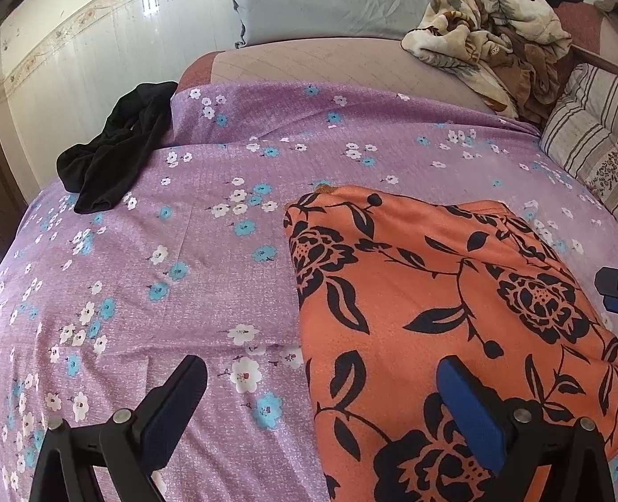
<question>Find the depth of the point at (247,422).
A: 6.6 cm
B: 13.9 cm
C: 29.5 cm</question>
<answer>B</answer>
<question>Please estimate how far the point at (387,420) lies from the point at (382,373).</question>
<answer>2.1 cm</answer>
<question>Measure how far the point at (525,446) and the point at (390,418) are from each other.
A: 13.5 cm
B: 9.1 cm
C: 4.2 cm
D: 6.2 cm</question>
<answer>D</answer>
